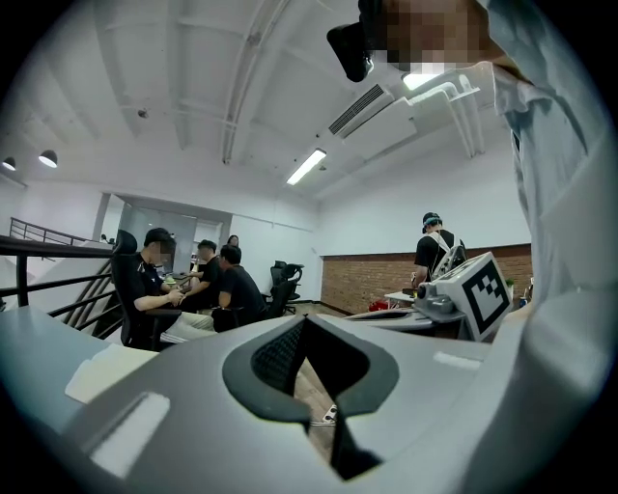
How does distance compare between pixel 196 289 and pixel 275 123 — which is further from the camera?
pixel 275 123

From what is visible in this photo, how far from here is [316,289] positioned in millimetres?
4062

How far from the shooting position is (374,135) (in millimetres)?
1497

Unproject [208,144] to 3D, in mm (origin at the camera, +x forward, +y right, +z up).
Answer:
(2510, -2121, 2200)

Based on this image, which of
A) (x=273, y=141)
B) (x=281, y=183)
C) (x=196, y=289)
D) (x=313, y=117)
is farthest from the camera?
(x=281, y=183)

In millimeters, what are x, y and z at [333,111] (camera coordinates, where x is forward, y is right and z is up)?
(1716, 416, 1967)

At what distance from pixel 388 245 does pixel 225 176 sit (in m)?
3.715

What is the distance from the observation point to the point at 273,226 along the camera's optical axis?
11.476ft

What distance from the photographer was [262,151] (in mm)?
2725

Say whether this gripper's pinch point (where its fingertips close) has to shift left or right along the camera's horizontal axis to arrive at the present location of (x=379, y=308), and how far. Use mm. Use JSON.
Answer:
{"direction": "right", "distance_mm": 1334}

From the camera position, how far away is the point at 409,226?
2.184 meters

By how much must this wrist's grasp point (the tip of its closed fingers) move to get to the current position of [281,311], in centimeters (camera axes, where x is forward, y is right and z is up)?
(110.8, -21.7, -53.0)

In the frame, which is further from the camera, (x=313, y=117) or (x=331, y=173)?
(x=331, y=173)

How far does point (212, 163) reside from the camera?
2.789 metres

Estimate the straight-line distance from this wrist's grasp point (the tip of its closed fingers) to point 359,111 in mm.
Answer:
1973

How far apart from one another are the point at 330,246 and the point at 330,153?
2188 millimetres

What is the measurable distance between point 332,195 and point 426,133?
2552 mm

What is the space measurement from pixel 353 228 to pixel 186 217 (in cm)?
446.6

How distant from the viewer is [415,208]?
2101mm

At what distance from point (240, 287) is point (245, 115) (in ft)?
8.378

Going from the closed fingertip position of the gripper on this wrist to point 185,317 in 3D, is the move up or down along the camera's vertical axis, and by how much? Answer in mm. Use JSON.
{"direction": "down", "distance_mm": 577}

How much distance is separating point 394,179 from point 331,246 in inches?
82.82

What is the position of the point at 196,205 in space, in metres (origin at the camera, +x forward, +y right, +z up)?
(2.633, -2.274, 0.811)

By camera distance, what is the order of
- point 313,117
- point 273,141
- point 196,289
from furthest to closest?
1. point 273,141
2. point 313,117
3. point 196,289

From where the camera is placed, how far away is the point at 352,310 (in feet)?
10.309

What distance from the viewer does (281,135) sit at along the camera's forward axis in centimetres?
228.5

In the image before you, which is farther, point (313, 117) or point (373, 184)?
point (373, 184)
